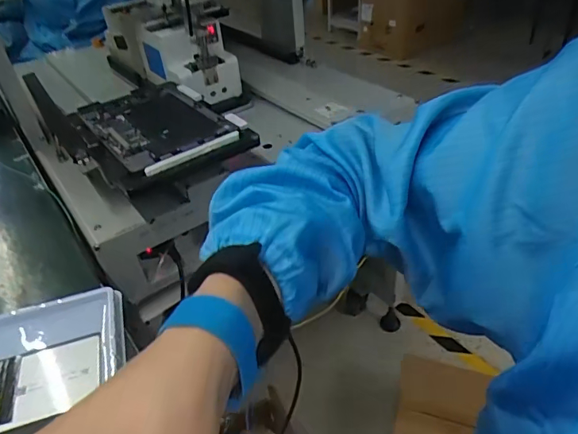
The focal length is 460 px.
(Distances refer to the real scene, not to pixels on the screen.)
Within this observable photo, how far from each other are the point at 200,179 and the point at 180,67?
0.34 meters

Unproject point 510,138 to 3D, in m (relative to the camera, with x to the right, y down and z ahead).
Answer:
(0.120, -0.042, 0.248)

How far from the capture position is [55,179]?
82.9cm

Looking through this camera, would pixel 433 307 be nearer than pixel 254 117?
Yes

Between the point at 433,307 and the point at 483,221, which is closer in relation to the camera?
the point at 483,221

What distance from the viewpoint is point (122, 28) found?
113.7 centimetres

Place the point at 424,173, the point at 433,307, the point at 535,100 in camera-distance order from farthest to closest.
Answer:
the point at 433,307 → the point at 424,173 → the point at 535,100

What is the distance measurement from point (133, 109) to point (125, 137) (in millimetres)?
123

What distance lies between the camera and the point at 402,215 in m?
0.30

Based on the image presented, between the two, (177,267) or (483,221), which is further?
(177,267)

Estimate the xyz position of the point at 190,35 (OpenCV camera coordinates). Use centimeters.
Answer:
(-19.8, -36.4, 91.8)

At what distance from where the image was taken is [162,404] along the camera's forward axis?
18.2 centimetres

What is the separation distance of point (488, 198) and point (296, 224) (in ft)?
0.37

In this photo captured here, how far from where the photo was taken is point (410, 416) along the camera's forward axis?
92.5 centimetres

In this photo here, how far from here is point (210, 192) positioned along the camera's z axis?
0.71m

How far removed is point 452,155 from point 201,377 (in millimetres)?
196

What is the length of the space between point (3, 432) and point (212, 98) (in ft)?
2.40

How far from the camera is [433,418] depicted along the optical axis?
0.93 m

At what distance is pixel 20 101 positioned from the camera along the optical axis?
34.32 inches

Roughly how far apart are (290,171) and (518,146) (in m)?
0.14

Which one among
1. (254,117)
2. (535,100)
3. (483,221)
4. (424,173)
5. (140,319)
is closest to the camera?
(535,100)

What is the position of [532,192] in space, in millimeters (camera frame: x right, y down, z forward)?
(129, -13, 242)

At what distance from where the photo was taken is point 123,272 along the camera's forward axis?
680mm
